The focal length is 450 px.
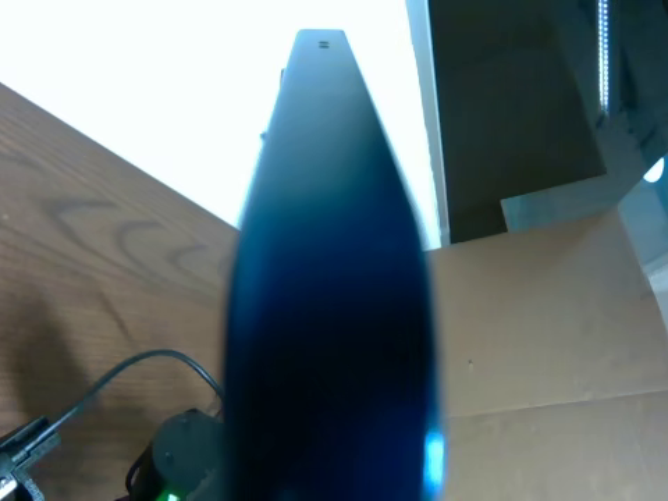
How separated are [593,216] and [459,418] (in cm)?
55.7

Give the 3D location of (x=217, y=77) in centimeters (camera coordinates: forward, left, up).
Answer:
(43.2, 11.3, 16.8)

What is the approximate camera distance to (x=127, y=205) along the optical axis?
522mm

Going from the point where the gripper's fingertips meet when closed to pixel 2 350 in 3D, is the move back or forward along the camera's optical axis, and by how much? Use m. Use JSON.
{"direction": "forward", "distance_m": 0.238}

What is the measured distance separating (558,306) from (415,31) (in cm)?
80.6

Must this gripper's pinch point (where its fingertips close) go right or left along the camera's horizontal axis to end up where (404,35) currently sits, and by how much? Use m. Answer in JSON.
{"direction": "right", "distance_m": 0.075}

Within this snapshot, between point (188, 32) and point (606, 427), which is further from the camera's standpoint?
point (606, 427)

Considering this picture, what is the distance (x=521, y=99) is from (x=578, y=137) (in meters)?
0.181

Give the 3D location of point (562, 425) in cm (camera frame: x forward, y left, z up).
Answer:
(99.1, -48.9, -37.5)

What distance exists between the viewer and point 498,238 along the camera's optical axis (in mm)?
1125

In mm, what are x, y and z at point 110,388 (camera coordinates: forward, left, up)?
(434, 222, -137)

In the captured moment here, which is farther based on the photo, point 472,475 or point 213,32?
point 472,475

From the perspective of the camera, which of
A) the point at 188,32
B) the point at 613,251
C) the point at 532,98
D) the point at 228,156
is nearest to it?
the point at 188,32

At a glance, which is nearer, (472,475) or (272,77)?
(272,77)

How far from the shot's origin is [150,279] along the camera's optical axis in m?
0.538

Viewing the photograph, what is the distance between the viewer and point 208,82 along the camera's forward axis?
1.430 feet

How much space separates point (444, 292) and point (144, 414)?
0.813 meters

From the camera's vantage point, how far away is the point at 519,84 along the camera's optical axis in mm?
1155

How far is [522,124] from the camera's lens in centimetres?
123.1

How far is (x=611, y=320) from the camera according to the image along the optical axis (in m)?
1.008

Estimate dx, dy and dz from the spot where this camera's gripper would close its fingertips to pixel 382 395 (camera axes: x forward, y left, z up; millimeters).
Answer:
(-38, -12, 16)

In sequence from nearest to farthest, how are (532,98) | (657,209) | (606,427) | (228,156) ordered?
(228,156) → (606,427) → (532,98) → (657,209)

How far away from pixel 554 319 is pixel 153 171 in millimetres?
902

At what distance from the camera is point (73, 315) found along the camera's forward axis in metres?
0.408

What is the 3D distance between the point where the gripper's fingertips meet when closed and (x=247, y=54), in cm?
38.9

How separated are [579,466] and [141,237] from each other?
0.982 meters

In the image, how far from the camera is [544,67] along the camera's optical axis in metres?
1.109
